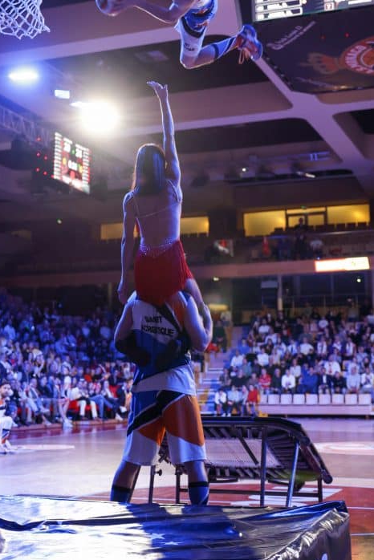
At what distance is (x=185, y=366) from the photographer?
160 inches

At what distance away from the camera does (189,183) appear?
23.1m

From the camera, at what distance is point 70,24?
43.1 ft

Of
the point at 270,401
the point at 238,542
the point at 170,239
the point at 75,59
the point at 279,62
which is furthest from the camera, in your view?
the point at 270,401

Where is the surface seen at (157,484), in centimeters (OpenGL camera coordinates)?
(-29, -201, -794)

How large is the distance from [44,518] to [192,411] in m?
0.88

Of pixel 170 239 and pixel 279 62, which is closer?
pixel 170 239

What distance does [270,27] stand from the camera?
10.8 metres

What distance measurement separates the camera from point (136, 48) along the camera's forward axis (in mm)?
15508

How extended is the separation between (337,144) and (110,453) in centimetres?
1168

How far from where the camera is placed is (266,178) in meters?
24.2

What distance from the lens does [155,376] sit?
4.01 m

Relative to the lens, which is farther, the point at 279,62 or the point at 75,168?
the point at 75,168

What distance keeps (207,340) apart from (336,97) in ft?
41.8

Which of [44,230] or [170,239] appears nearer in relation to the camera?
[170,239]

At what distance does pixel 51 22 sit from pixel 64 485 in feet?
28.7

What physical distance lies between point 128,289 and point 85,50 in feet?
33.1

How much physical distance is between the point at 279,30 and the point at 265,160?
36.9ft

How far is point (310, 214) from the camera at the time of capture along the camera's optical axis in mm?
30684

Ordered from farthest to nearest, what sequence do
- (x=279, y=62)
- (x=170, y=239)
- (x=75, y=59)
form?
(x=75, y=59)
(x=279, y=62)
(x=170, y=239)

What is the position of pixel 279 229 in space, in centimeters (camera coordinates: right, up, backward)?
(354, 196, -3029)

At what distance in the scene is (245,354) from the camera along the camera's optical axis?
24.8 meters

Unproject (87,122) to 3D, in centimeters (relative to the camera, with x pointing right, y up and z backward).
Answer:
(-222, 353, -1746)
